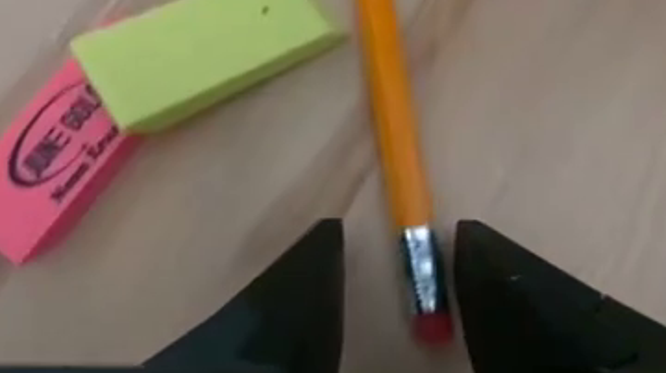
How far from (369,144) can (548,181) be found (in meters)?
0.035

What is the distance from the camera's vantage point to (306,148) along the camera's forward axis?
0.115 metres

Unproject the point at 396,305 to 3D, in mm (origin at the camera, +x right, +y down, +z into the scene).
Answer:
(11, 21, 108)

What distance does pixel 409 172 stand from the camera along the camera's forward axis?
0.361ft

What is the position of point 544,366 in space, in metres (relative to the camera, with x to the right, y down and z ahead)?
(0.025, 0.021, 0.071)

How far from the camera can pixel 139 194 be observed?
112 millimetres

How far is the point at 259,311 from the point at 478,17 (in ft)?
0.265

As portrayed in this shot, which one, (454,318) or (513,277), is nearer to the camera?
(513,277)

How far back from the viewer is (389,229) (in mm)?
111

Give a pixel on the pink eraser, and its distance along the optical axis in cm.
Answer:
[41,174], 10.6 cm

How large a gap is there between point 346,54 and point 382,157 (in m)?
0.023

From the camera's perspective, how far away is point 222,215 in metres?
0.111

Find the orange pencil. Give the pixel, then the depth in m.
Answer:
[374, 45], 0.115 m

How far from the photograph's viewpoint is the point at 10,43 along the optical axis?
0.119m

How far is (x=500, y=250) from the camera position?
0.091 meters

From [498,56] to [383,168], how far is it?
0.111 ft

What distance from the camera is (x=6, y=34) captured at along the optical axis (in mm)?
119

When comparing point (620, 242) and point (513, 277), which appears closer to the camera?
point (513, 277)
